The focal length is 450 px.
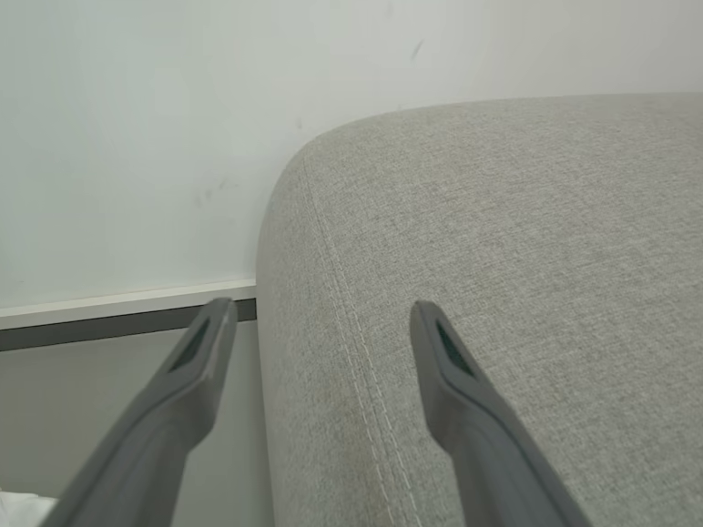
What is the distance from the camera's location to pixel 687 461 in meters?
0.120

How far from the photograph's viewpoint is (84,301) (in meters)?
0.552

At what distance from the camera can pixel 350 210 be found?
0.822 feet

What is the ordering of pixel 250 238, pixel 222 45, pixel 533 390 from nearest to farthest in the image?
pixel 533 390
pixel 222 45
pixel 250 238

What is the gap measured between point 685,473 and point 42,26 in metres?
0.516

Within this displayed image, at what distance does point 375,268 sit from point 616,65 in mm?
491

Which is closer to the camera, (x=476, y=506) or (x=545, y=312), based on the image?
(x=476, y=506)

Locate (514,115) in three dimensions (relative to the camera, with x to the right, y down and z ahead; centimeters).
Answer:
(10.9, -10.0, 30.6)

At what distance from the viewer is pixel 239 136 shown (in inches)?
18.80

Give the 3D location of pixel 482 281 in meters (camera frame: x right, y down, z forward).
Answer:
(0.053, 0.008, 0.184)

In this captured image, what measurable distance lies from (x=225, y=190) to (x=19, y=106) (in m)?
0.212

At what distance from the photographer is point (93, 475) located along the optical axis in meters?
0.060

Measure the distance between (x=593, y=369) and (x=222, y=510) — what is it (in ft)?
1.368

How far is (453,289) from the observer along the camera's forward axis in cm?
18.5

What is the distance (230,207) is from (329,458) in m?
0.412

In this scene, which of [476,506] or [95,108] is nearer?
[476,506]

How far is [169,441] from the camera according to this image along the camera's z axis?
0.073 metres

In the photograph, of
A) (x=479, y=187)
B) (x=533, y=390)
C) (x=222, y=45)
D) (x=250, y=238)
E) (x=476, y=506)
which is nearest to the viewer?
(x=476, y=506)

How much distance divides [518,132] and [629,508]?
0.223 meters

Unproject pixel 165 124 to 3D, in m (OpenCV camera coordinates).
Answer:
(-0.193, -0.144, 0.450)

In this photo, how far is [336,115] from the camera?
488 mm

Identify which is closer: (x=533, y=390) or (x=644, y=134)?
(x=533, y=390)

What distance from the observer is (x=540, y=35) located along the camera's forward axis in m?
0.488
